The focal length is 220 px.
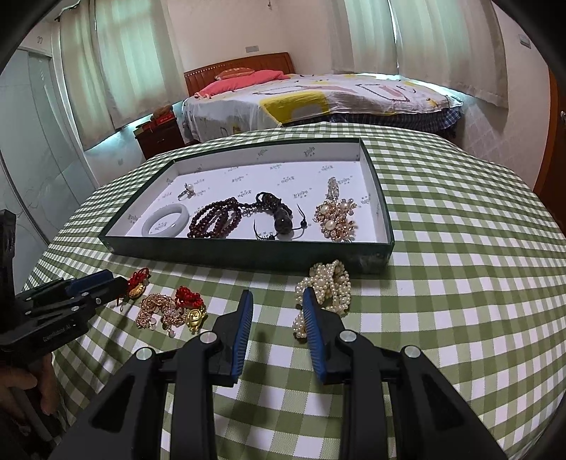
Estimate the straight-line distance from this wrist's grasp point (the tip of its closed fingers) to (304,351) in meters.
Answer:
0.037

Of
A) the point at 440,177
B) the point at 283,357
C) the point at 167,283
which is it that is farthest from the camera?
the point at 440,177

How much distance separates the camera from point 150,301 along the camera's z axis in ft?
0.535

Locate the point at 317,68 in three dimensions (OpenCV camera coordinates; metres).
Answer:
(0.466, -2.001, 1.861)

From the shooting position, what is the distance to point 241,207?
237 millimetres

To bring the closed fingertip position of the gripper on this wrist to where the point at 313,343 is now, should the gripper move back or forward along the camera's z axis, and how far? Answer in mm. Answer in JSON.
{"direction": "back", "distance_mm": 46}

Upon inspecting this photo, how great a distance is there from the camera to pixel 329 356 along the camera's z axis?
7.1cm

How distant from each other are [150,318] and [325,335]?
152 millimetres

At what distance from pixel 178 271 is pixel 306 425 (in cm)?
17.1

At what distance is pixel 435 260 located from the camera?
0.150 metres

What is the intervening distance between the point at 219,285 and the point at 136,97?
255.0 cm

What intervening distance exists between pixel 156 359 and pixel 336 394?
0.326 ft

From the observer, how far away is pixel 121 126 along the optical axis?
63.48 inches

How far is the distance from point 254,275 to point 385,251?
0.340 feet

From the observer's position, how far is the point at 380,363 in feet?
0.198

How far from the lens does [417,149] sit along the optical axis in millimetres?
303

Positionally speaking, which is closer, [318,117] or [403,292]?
[403,292]

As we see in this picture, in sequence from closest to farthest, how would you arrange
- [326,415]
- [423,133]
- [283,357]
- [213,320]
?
[326,415] < [283,357] < [213,320] < [423,133]

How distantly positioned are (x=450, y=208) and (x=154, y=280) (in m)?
0.334

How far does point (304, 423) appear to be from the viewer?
91 mm

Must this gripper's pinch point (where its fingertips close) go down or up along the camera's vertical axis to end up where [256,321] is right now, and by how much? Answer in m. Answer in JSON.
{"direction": "down", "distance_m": 0.019}

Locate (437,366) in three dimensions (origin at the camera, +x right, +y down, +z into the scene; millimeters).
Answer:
(104, 79, 93)

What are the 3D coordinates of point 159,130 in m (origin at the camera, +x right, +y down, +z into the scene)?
(-1.155, -1.105, 1.695)

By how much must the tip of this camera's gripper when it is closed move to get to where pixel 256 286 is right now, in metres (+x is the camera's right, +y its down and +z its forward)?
(-0.017, -0.002, 0.039)

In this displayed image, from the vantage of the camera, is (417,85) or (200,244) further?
(417,85)

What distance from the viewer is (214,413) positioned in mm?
101
